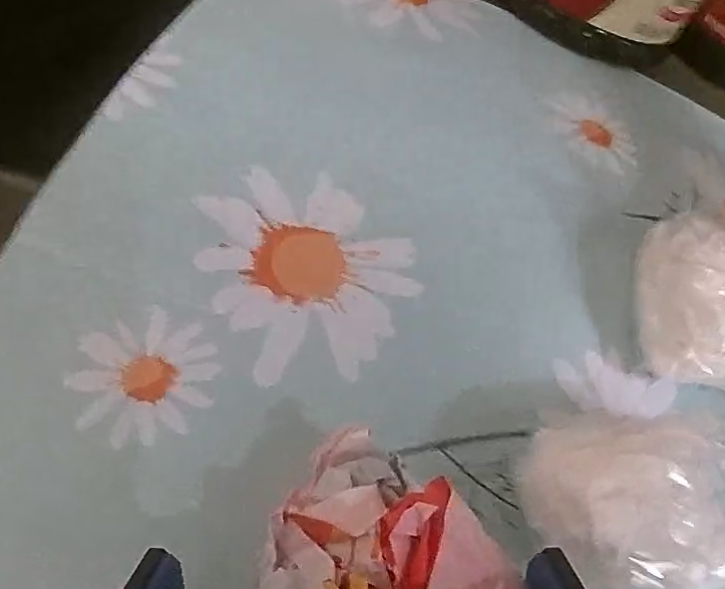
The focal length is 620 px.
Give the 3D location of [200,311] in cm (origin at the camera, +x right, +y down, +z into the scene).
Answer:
(-4.2, 0.4, 15.8)

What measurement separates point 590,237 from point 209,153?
12.6 cm

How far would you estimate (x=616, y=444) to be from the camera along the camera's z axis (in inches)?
4.82

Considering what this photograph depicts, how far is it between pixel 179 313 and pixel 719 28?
0.282 m

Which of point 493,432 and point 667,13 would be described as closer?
point 493,432

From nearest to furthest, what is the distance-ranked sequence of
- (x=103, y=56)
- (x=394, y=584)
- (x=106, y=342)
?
(x=394, y=584)
(x=106, y=342)
(x=103, y=56)

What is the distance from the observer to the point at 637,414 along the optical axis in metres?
0.169

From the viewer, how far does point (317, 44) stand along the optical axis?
0.220 meters

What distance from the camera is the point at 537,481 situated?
0.127 metres

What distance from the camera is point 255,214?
0.176 m

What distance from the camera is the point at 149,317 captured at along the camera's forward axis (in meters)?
0.155

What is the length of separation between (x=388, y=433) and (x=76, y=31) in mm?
263

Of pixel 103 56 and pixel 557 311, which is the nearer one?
pixel 557 311

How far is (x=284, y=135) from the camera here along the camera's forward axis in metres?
0.194

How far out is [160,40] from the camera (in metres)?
0.206

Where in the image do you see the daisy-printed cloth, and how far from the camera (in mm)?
[259, 156], 188 mm

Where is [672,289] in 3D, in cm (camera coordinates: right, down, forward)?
(8.5, -0.4, 15.5)

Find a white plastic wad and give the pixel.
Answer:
(630, 507)

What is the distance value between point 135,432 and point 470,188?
126mm
